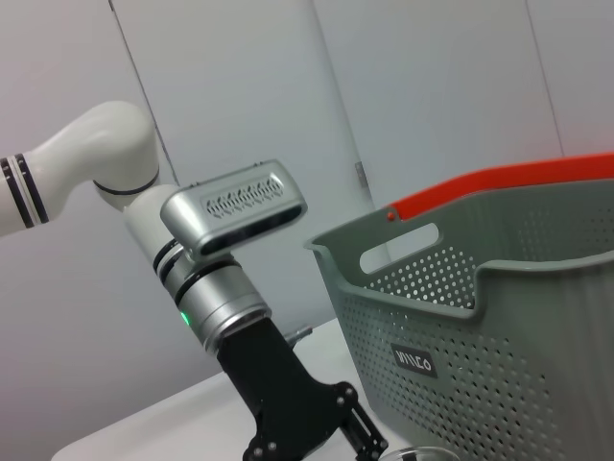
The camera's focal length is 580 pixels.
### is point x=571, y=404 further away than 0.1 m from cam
yes

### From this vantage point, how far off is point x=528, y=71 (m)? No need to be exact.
0.66 m

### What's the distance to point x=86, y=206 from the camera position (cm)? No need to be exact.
92 cm

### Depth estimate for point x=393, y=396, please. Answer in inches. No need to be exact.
21 in

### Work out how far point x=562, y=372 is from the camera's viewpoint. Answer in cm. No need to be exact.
34 cm

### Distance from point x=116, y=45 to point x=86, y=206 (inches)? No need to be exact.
10 in

